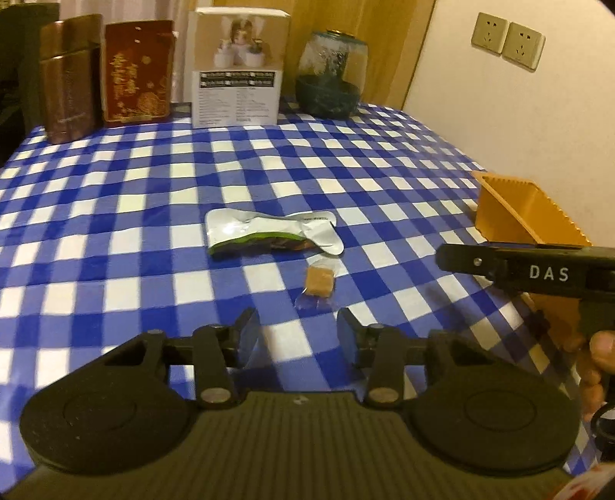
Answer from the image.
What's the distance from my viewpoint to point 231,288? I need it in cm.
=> 20 cm
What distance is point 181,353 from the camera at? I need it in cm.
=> 9 cm
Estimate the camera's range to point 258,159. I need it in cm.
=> 34 cm
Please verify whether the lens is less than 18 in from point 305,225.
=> Yep
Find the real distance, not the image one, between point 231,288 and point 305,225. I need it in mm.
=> 80 mm
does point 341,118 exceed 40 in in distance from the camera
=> Nope
